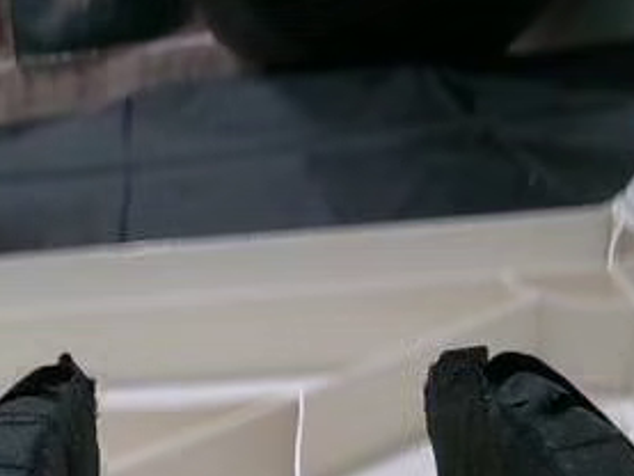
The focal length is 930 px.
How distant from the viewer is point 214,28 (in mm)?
853

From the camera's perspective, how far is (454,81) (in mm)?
739

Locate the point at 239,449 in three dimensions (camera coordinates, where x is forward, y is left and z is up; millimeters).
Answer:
(255, 22, -59)

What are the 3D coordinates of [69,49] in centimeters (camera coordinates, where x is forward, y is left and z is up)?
(102.2, 27.4, 21.0)

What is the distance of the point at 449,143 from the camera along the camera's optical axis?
1.989 feet

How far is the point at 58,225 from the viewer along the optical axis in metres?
0.519

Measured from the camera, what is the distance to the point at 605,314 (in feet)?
1.039

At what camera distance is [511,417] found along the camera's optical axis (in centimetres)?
8.5

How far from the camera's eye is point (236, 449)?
10.04 inches

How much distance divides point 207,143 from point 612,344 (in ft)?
1.268

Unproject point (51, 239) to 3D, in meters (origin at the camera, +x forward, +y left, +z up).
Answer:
(0.501, 0.146, -0.001)

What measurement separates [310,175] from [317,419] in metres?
0.312

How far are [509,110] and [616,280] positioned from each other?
33.9cm

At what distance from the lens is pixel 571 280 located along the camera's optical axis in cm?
34.2

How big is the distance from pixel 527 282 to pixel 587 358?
4.0cm

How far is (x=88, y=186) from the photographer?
0.578 m

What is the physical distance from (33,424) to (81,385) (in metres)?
0.014

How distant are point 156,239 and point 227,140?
16.9cm
